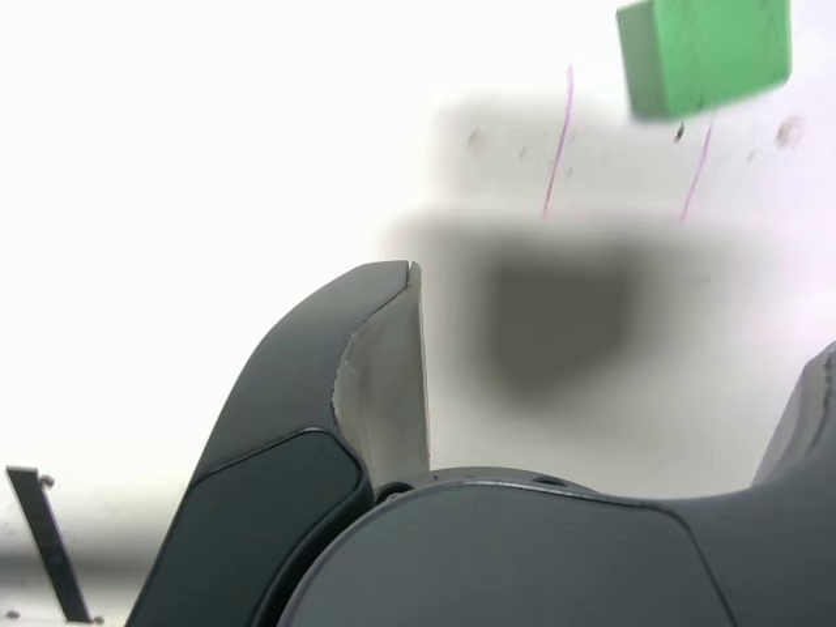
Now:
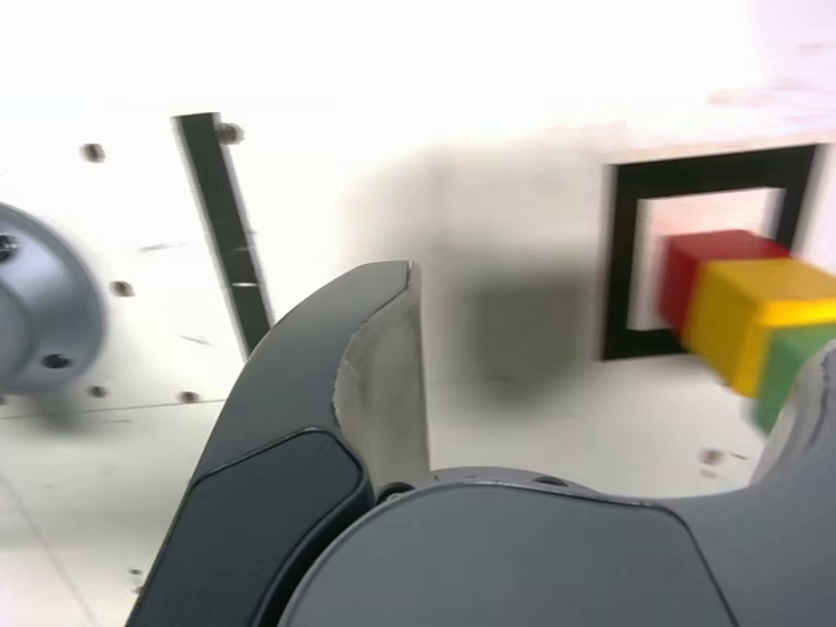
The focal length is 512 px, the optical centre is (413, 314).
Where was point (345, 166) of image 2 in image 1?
[125, 509]
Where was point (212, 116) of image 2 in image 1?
[32, 470]
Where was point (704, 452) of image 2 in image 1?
out of view
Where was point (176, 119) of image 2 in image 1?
[7, 468]
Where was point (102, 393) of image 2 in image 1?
out of view
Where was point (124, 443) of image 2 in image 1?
out of view
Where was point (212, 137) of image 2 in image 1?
[32, 480]
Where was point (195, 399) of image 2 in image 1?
[15, 616]
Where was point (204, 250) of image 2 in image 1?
[25, 536]
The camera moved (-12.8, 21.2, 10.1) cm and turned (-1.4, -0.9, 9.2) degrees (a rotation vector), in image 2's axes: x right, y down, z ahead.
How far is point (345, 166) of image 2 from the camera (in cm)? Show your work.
In image 1: (125, 509)
Lens distortion: small
Corrected for the turn = (125, 509) rotated by (1.4, 0.9, -9.2) degrees = (171, 535)
Parallax in y = 535 - 166 = 369 px
Pixels from centre = 535 - 314 = 221 px
Depth = (focal length * move down - pixels from centre * move ahead) / parallax = (512 * 21.2 - 221 * 10.1) / 369 = (10854.4 - 2232.1) / 369 = 8622.3 / 369 = 23.4 cm
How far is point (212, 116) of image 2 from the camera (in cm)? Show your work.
In image 1: (32, 470)
Lens distortion: small
Corrected for the turn = (32, 470) rotated by (1.4, 0.9, -9.2) degrees = (76, 512)
Parallax in y = 512 - 116 = 396 px
Pixels from centre = 512 - 314 = 198 px
Depth = (focal length * move down - pixels from centre * move ahead) / parallax = (512 * 21.2 - 198 * 10.1) / 396 = (10854.4 - 1999.8) / 396 = 8854.6 / 396 = 22.4 cm
